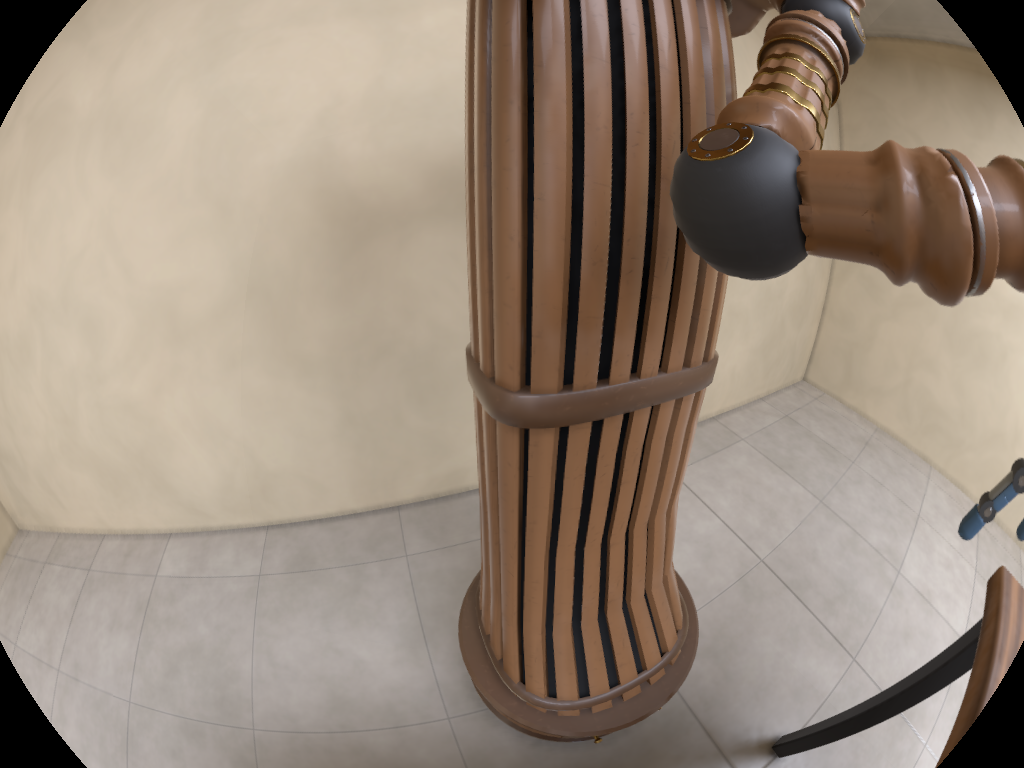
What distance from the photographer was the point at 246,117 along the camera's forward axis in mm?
559

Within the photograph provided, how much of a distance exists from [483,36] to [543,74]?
9.1 centimetres

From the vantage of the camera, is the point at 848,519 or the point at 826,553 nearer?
the point at 826,553

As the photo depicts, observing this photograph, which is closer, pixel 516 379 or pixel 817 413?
pixel 516 379

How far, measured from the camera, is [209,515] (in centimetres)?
102.4

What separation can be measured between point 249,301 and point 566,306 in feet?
3.251

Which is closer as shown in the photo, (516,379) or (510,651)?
(516,379)

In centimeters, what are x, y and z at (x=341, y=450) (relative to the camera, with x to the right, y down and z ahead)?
(-62.4, 24.4, 114.4)

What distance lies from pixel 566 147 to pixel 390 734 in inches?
48.86

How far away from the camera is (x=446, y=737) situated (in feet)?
1.823

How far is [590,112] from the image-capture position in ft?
0.768

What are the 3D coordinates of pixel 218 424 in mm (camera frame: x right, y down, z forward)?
(-1047, 144, 914)

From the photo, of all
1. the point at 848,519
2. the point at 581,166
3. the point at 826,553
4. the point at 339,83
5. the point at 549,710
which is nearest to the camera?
the point at 581,166

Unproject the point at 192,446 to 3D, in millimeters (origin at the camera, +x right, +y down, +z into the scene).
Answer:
(-1209, 236, 894)

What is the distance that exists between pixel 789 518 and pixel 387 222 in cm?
198.3

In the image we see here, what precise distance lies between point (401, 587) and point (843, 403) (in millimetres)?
3390

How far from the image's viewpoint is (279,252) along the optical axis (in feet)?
2.602

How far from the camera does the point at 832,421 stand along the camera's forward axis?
70.04 inches

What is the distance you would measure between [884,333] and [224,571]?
13.904 feet

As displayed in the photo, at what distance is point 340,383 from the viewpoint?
1040 mm

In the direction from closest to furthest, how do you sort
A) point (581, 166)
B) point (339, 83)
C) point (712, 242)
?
1. point (712, 242)
2. point (581, 166)
3. point (339, 83)

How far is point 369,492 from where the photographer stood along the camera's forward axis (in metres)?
1.268

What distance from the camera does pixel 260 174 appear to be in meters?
0.665
